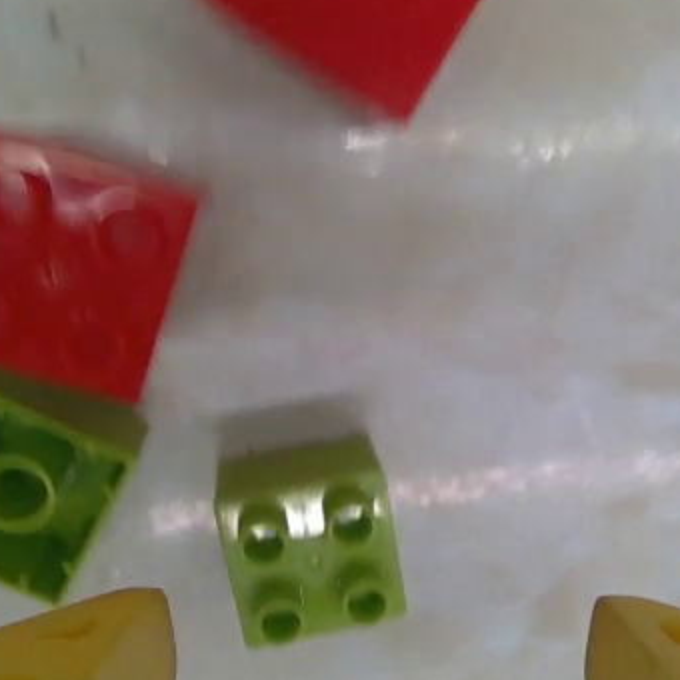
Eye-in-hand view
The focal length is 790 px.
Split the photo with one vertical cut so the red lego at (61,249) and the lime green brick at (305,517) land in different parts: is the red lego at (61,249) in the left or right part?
left

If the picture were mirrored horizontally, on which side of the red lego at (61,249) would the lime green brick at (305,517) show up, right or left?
left

